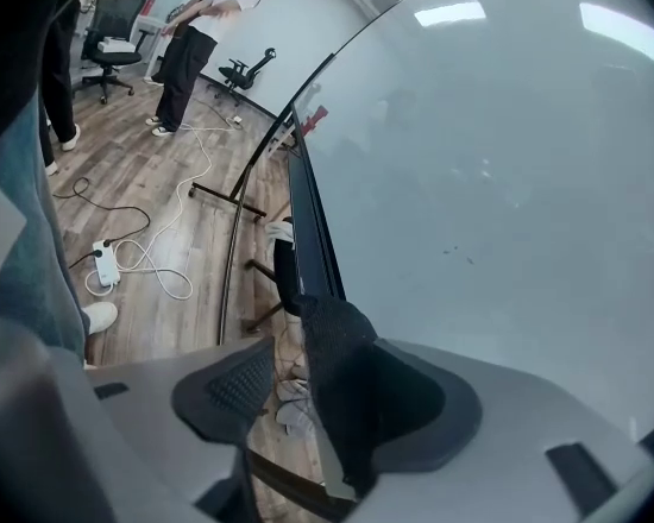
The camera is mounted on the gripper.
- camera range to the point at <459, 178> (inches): 5
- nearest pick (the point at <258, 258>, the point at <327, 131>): point at <327, 131>
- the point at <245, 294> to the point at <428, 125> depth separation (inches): 34
